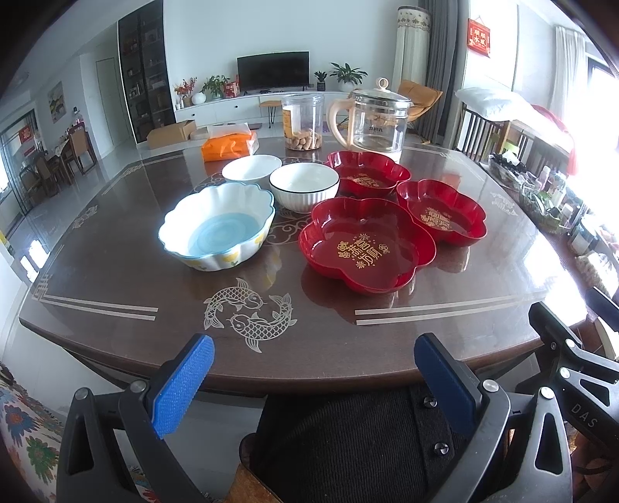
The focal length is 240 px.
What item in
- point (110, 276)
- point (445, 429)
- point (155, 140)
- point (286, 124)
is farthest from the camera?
point (155, 140)

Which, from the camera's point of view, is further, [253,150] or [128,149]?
[128,149]

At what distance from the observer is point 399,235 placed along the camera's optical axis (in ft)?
1.126

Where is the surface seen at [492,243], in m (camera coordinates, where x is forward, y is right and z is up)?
(0.357, 0.339, 0.044)

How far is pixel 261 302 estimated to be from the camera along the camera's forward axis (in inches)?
10.99

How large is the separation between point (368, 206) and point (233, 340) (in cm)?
27.3

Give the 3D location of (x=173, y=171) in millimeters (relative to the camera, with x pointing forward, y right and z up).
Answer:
(554, -397, 270)

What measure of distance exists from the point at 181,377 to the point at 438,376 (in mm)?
102

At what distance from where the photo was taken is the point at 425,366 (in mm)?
92

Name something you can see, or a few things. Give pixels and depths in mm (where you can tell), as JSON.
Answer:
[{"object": "dark table", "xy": [115, 279], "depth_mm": 297}, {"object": "glass kettle", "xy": [377, 120]}, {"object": "largest", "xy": [365, 243], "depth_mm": 340}, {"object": "plain white bowl", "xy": [251, 168], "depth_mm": 438}, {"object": "orange tissue pack", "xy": [229, 146], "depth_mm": 547}, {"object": "black-rimmed ribbed white bowl", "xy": [304, 185], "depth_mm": 406}]

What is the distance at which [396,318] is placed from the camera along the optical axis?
0.866ft

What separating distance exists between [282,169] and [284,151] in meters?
0.258

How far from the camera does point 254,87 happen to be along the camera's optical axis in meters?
2.252

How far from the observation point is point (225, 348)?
23.8 centimetres

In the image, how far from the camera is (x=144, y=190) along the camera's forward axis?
0.492 m

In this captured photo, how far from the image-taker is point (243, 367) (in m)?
0.225

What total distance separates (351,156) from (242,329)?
1.400 ft

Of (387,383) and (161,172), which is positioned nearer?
(387,383)
